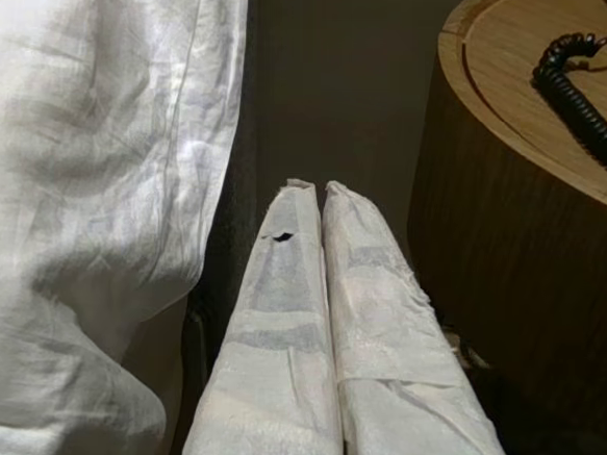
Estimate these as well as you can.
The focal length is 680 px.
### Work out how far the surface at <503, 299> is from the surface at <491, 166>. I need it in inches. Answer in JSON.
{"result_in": 3.3}

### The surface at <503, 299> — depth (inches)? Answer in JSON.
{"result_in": 16.5}

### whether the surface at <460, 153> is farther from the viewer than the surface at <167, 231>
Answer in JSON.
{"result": true}

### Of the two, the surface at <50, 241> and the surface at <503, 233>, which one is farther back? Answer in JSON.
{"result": "surface at <503, 233>"}

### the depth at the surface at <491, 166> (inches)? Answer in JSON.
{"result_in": 15.6}

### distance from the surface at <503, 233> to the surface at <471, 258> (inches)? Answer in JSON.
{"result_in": 1.5}

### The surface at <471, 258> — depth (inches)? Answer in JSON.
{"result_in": 17.2}

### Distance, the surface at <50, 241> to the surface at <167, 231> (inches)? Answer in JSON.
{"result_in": 3.5}

